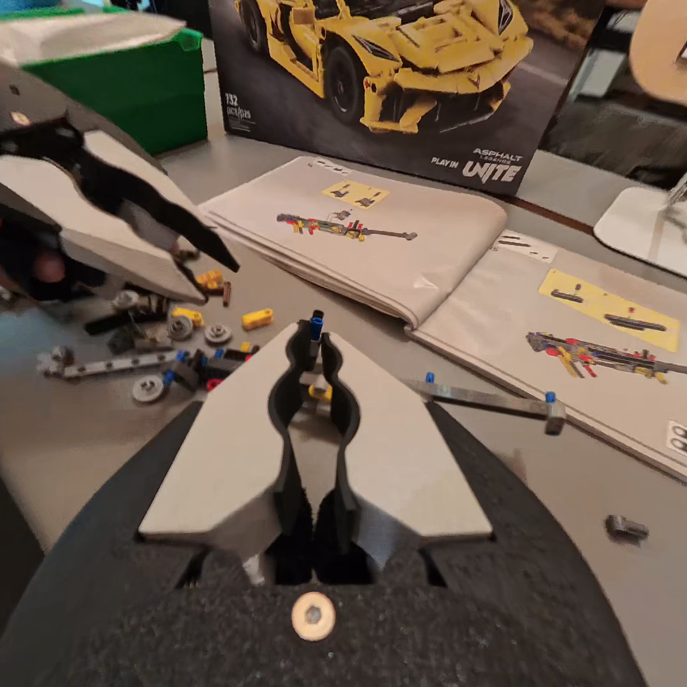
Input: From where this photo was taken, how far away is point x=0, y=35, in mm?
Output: 300
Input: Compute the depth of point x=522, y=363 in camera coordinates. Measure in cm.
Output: 25.9
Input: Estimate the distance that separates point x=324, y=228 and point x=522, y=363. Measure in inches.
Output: 8.4
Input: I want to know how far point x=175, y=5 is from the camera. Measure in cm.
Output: 109.7
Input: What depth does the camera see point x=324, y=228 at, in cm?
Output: 35.5
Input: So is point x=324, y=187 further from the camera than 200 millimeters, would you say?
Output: yep
